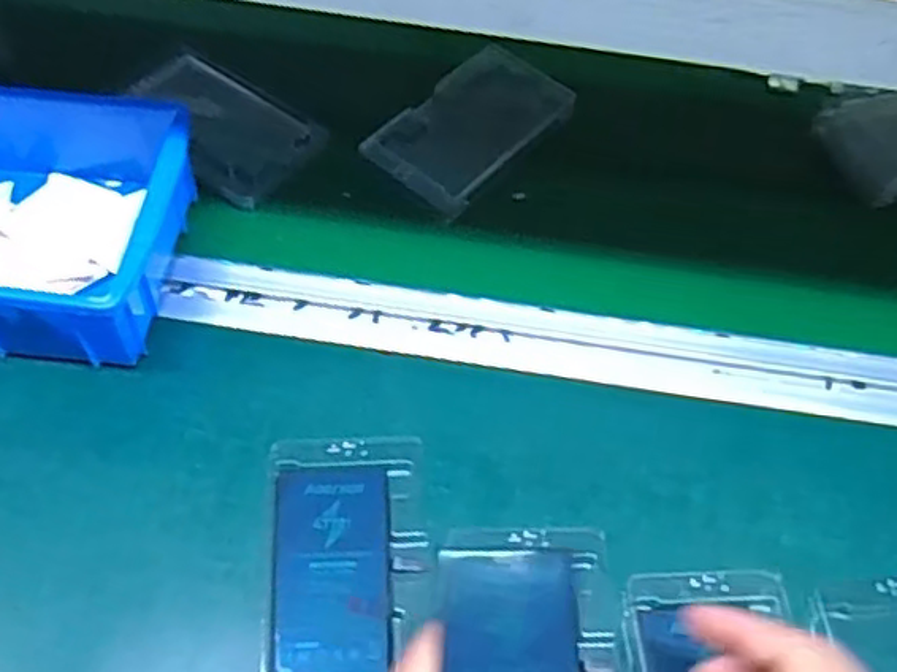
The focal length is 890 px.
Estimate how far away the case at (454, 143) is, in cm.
55.6
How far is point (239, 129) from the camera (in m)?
0.542
